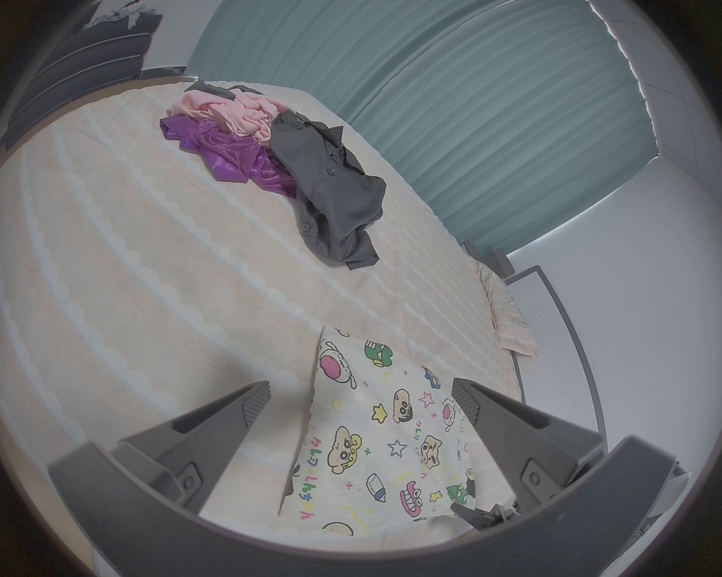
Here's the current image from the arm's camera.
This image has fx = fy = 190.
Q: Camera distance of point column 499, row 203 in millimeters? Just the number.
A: 1254
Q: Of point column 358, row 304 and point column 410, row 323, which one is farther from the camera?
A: point column 410, row 323
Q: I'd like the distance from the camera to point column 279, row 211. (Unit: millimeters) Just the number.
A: 280
